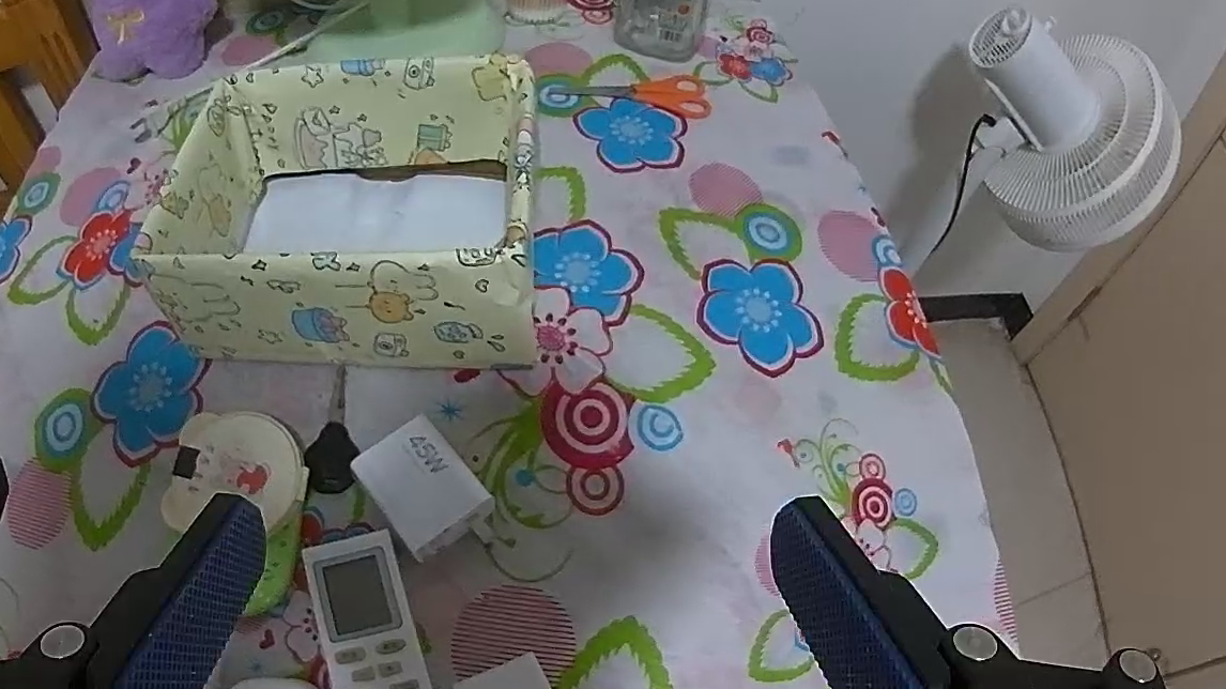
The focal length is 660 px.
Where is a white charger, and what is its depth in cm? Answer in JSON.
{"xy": [416, 478], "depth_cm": 30.2}
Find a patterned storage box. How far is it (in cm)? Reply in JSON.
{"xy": [369, 117], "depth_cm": 38.8}
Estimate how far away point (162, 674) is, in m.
0.071
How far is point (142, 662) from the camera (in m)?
0.067
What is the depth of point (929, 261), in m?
1.097
